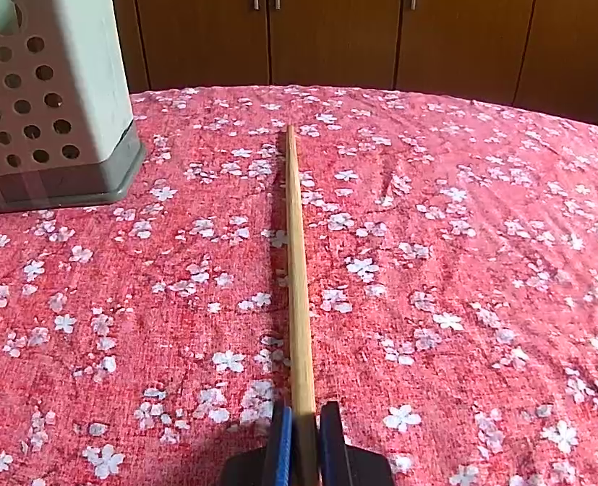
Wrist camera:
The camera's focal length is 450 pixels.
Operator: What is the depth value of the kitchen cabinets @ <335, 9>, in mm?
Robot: About 1175 mm from the camera.
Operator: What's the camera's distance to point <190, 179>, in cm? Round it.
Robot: Depth: 23 cm.
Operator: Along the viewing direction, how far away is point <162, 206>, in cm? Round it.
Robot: Its depth is about 21 cm.
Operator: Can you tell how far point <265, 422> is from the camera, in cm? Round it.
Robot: Estimated at 13 cm.
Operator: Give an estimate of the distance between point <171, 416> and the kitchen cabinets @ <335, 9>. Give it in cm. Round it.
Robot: About 129 cm apart.
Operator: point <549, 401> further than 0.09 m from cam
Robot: yes
